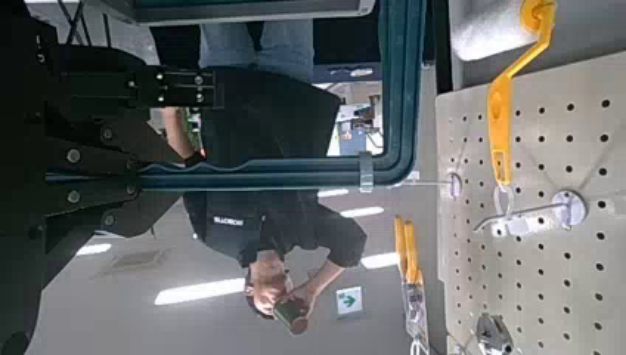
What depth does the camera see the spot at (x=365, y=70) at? Somewhere near 1715 mm.
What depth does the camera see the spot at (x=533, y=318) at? Somewhere near 361 mm.
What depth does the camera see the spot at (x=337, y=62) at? Somewhere near 1642 mm.
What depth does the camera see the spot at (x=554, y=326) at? Somewhere near 337 mm.
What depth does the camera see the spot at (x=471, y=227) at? Somewhere near 446 mm.
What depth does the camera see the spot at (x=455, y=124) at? Somewhere near 454 mm.
